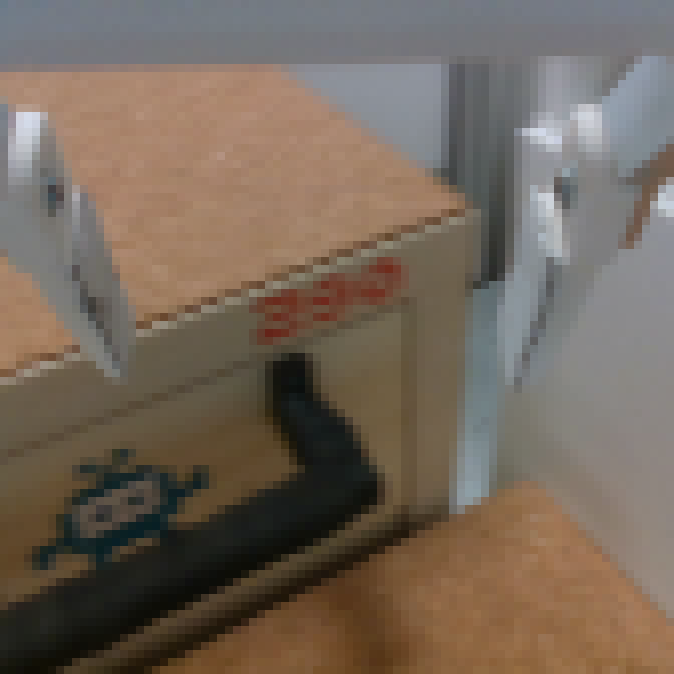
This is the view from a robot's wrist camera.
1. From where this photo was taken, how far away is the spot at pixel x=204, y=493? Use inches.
17.0in
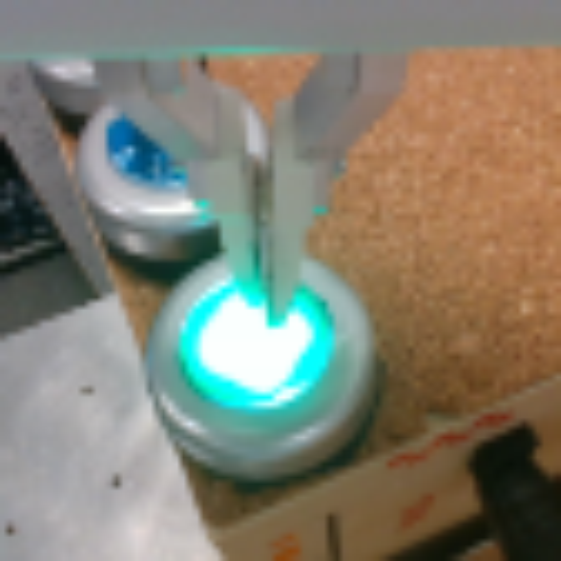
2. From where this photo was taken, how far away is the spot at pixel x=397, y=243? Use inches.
10.1in
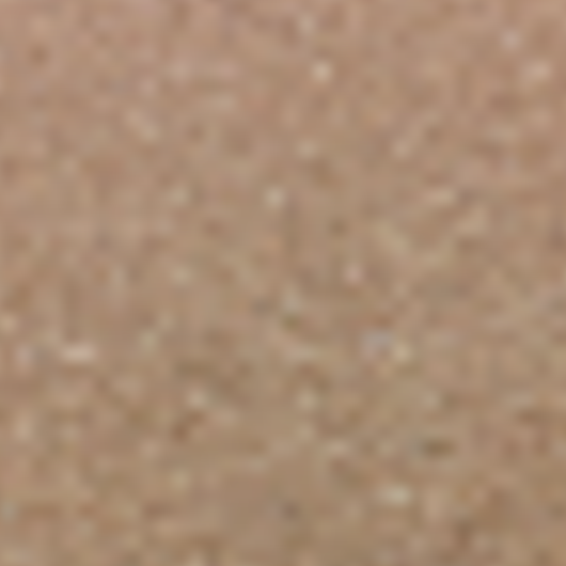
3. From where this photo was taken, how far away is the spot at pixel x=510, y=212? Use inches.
13.9in
